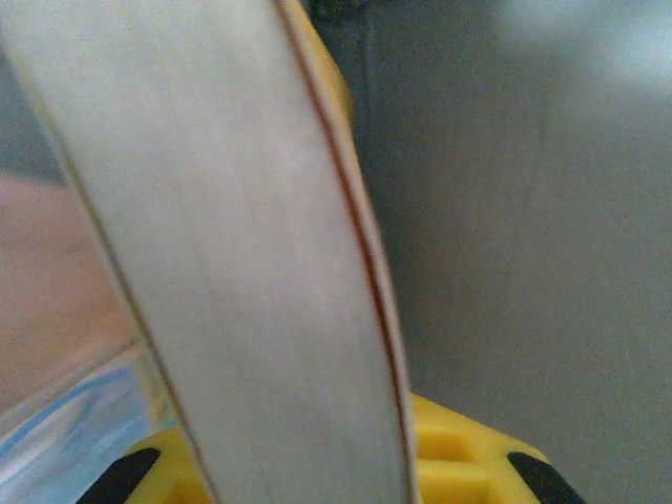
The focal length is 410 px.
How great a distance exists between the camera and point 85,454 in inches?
8.09

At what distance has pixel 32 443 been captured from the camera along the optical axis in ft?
0.600

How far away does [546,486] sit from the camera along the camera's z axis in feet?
0.175

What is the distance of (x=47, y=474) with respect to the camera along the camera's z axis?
190mm

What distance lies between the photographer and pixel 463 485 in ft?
0.181

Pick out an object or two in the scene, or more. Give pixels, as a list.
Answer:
- yellow-covered book (242, 263)

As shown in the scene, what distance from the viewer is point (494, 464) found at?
0.192 feet

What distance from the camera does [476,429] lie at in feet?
0.219

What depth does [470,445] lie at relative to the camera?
0.064 metres
